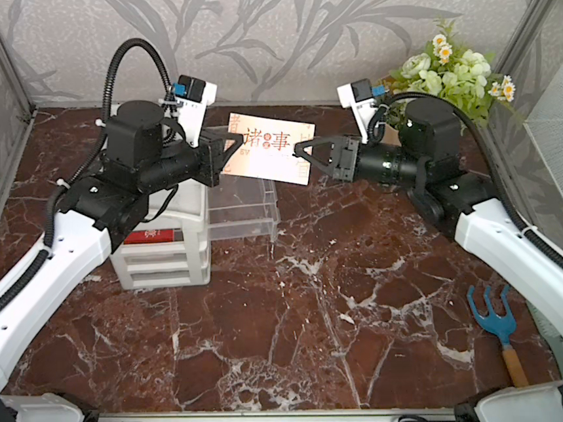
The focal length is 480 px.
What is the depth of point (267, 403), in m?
0.798
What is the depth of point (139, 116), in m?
0.566
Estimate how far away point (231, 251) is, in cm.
97.4
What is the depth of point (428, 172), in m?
0.615
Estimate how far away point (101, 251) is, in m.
0.529
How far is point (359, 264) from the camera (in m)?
0.954
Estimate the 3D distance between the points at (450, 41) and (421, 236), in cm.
39.6
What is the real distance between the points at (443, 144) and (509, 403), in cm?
32.7
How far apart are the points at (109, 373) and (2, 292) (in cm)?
44.4
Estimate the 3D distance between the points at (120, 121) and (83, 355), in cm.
50.4
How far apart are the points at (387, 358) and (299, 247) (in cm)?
25.5
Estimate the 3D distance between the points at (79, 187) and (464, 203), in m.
0.454
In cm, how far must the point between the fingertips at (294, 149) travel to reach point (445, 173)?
21.5
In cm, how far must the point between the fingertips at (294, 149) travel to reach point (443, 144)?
21.8
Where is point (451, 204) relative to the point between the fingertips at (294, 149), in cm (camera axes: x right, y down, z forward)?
16.7, 6.5, -16.2
